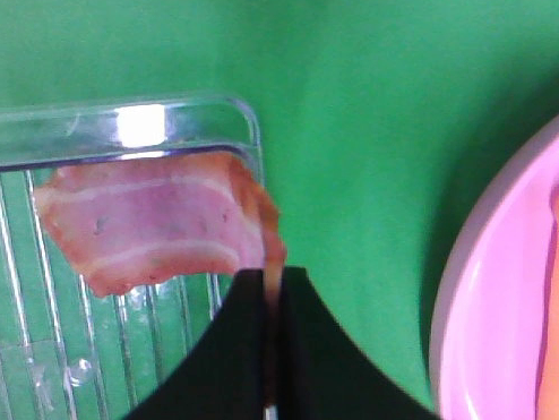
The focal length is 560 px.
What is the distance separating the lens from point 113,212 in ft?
0.589

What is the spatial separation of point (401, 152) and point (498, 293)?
6.5 centimetres

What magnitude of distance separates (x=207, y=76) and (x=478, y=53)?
0.092 m

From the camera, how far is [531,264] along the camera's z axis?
0.210 metres

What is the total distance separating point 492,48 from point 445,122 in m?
0.029

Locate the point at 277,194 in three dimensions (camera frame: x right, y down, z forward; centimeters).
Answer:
(-0.1, -0.6, 19.6)

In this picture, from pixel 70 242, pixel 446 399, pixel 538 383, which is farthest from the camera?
pixel 538 383

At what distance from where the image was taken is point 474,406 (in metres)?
0.216

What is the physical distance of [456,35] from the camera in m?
0.186

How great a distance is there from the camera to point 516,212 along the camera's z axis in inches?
7.91

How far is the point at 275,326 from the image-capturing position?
0.353 feet

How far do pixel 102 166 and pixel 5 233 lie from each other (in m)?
0.045

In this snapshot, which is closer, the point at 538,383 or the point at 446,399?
the point at 446,399

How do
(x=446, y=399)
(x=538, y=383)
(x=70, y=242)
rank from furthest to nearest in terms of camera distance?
(x=538, y=383), (x=446, y=399), (x=70, y=242)

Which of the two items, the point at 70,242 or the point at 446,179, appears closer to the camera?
the point at 70,242

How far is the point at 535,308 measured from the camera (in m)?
0.217

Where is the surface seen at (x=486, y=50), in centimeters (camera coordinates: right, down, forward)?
(7.0, -5.4, 18.9)

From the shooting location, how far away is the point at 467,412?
21.5cm

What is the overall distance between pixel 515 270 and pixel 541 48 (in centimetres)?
8.0

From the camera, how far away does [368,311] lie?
214mm

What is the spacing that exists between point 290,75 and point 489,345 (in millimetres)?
126

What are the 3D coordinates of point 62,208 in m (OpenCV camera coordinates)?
(-0.067, 0.000, 0.173)

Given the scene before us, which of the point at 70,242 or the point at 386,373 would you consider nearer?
the point at 70,242
